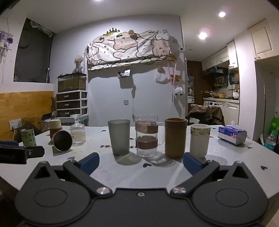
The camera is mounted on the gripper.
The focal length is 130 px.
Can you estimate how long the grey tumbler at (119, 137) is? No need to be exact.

Around 5 in

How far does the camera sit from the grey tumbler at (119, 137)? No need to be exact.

Around 16 in

